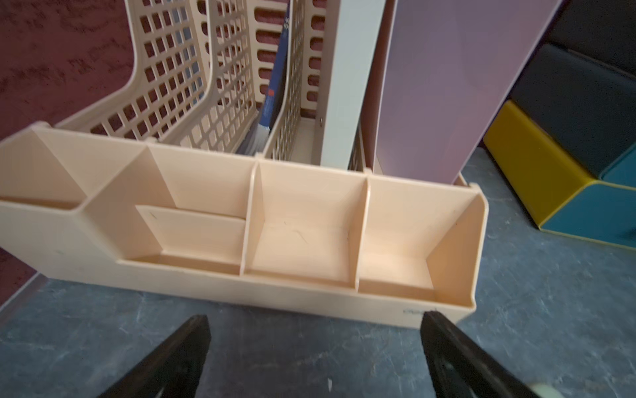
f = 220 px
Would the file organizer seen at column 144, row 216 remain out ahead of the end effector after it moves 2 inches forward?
yep
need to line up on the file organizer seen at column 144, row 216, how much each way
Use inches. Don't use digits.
five inches left; zero inches up
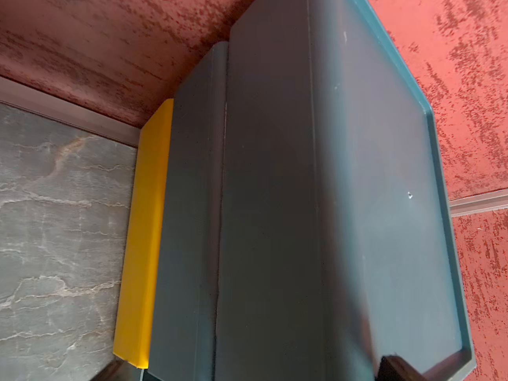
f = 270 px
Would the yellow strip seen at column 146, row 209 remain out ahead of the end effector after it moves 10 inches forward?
nope
